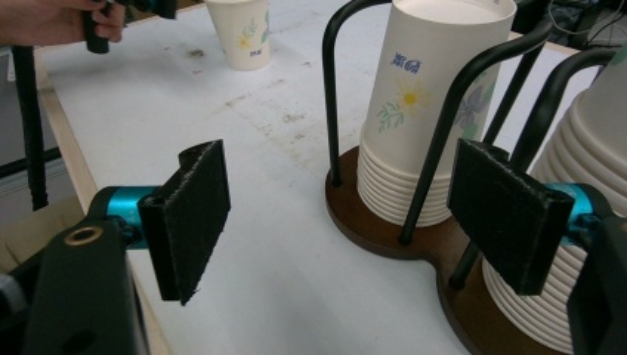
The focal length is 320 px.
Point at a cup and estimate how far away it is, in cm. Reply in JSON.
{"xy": [240, 17], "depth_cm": 34.5}
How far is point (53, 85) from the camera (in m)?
0.389
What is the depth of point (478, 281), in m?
0.179
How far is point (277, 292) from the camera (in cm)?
19.2
